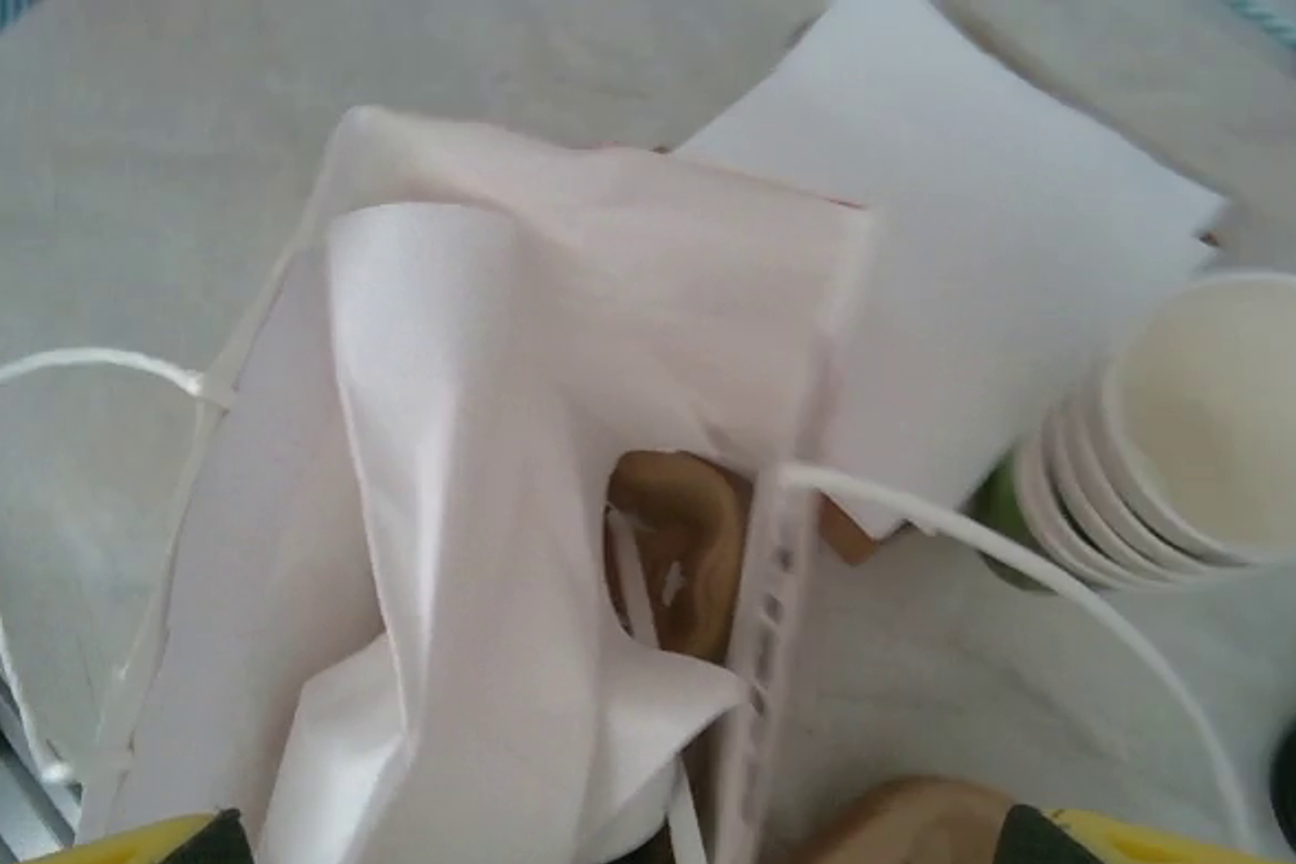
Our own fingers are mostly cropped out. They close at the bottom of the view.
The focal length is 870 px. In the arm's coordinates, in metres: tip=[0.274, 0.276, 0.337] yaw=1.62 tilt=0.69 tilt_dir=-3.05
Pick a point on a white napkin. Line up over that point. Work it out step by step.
White napkin: pixel (1037, 231)
Where the gripper would land: (646, 765)
Error right in the picture ≈ 0.178 m
Error up in the picture ≈ 0.227 m
Picture right, in the arm's axes = (cos(yaw), sin(yaw)) = (cos(1.62), sin(1.62)) = (-0.049, 0.999)
Picture up, in the arm's axes = (-sin(yaw), cos(yaw)) = (-0.999, -0.049)
Move = error right × picture right + error up × picture up = 0.178 × (-0.049, 0.999) + 0.227 × (-0.999, -0.049) = (-0.235, 0.167) m
New position = tip + move = (0.274, 0.276) + (-0.235, 0.167) = (0.039, 0.443) m
Distance to move = √((-0.235)² + 0.167²) = 0.288 m
Lined up already (within 0.02 m)? 0.288 ≥ 0.02, so no
